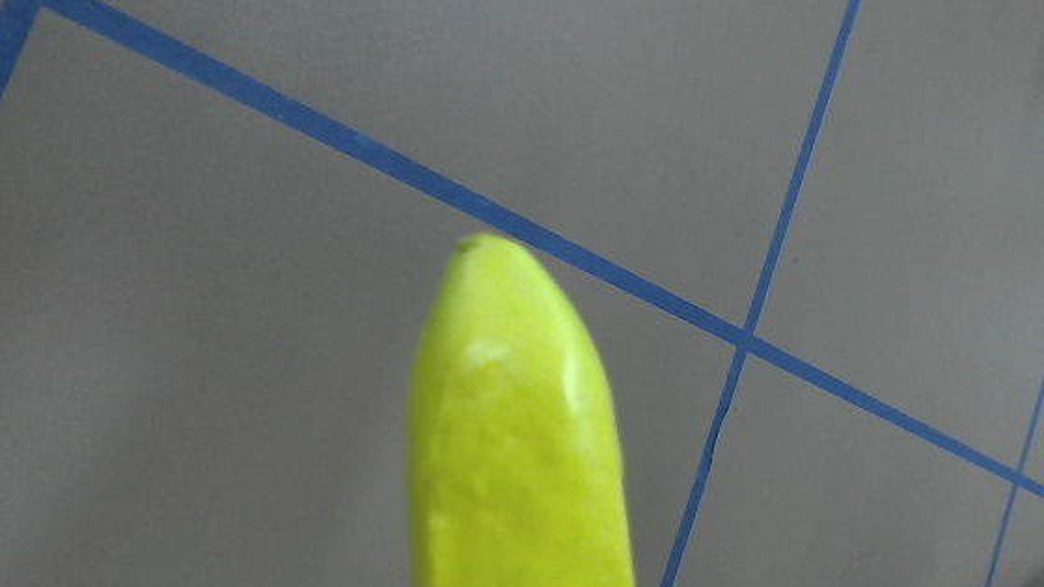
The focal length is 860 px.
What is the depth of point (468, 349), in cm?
12.8
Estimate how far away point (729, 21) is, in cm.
45.5
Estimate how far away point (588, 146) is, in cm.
41.0
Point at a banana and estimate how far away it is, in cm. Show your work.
Position in the image: (519, 535)
Edge pixels: (409, 476), (621, 473)
Span in pixels = sqrt((621 - 409)^2 + (476 - 473)^2) = 212 px
True span ≈ 3.2 cm
Depth = focal length * true span / span in pixels = 860 * 3.2 / 212 = 13.0 cm
